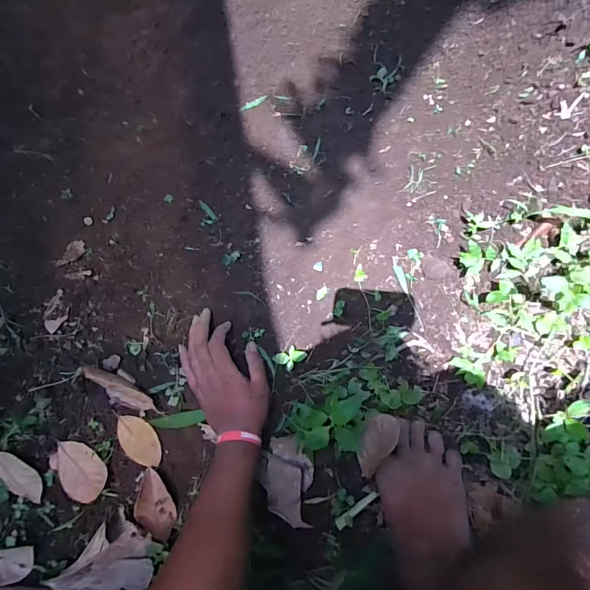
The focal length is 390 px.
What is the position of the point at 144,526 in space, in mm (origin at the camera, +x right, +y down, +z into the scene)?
(-205, 312, 541)

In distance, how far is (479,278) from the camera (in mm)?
517

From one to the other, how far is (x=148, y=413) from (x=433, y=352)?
0.409 meters

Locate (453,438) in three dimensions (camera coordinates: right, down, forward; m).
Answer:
(0.202, 0.182, 0.520)

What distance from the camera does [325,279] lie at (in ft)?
1.834

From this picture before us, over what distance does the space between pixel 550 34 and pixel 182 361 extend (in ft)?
2.074

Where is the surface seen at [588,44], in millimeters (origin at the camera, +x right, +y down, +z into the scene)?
(342, -293, 462)

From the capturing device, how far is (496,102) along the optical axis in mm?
510

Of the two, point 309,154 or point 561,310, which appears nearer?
point 561,310

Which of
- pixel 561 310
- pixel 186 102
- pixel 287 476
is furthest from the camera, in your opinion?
pixel 186 102

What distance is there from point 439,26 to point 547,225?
0.300 meters

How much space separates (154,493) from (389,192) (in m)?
0.538

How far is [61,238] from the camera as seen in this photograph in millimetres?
584

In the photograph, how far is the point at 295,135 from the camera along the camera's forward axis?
0.570 m

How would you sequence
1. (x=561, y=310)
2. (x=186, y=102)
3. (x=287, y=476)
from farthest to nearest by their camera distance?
(x=186, y=102), (x=287, y=476), (x=561, y=310)

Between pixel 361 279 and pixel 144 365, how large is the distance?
340 mm

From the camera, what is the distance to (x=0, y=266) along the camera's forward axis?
1.918 feet

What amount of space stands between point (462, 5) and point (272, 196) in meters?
0.354

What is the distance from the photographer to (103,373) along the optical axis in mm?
554

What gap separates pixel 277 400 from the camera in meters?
0.558

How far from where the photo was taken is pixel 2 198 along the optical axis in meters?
0.584

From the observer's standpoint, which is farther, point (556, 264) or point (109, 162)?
point (109, 162)

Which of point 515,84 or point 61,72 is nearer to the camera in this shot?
point 515,84
